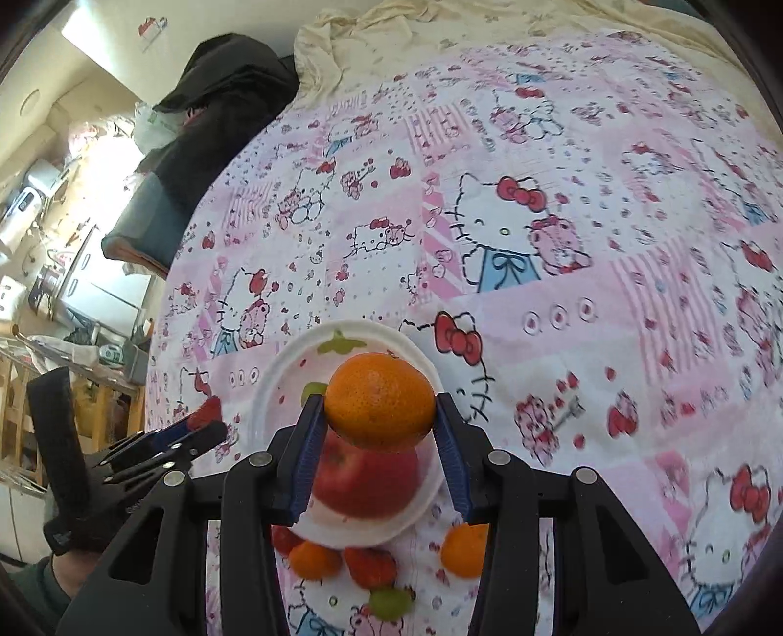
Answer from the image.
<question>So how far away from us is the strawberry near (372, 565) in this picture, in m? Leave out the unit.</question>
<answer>0.168</answer>
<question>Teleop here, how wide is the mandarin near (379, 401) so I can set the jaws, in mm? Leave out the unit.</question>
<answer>41</answer>
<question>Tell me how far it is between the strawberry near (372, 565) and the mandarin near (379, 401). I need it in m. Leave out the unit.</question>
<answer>0.162</answer>
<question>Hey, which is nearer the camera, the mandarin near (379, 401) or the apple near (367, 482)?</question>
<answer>mandarin</answer>
